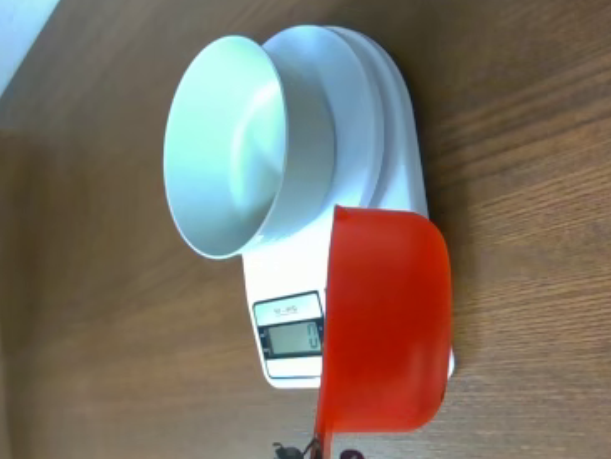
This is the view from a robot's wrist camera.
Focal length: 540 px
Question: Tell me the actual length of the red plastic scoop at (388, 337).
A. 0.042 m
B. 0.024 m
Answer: A. 0.042 m

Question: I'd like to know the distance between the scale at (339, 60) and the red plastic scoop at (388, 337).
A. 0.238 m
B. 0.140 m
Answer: A. 0.238 m

